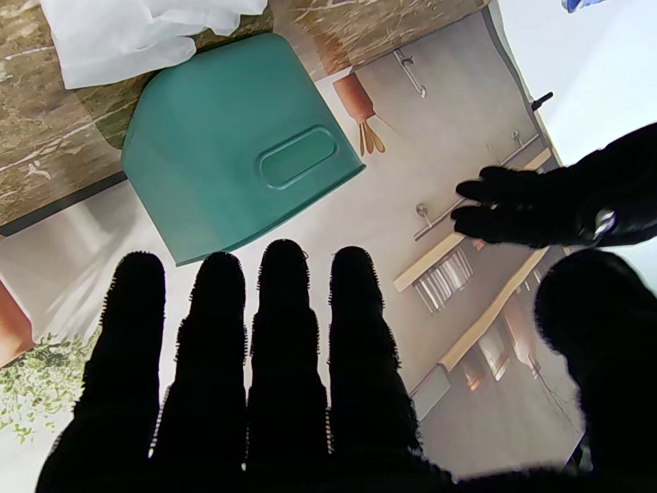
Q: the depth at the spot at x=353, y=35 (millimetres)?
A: Depth: 488 mm.
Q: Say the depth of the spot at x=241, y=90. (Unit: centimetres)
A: I'd estimate 28.7 cm.
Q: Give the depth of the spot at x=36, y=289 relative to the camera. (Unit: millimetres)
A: The camera is 476 mm from the spot at x=36, y=289.
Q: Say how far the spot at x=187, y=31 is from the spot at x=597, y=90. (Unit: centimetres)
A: It's about 123.9 cm.
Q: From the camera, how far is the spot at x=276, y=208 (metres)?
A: That's 0.282 m.
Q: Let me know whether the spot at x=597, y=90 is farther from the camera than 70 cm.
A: yes
